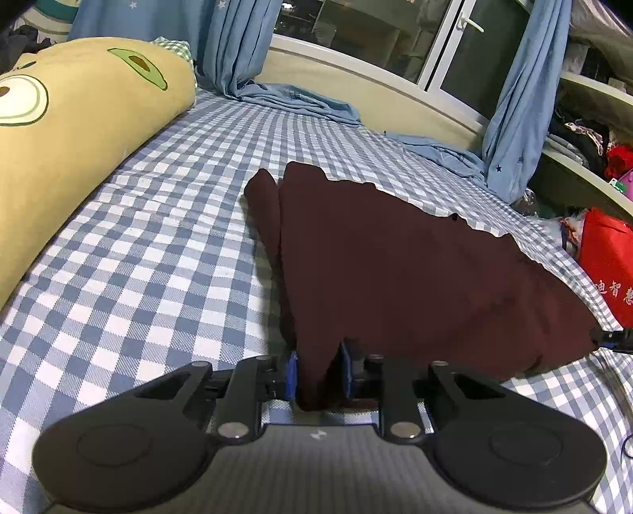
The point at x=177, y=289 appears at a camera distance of 18cm.
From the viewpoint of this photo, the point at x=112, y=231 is 20cm away.
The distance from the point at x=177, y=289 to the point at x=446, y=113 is 152cm.
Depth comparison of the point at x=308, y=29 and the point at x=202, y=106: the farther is the point at x=308, y=29.
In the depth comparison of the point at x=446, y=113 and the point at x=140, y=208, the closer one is the point at x=140, y=208.
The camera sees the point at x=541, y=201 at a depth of 118cm.
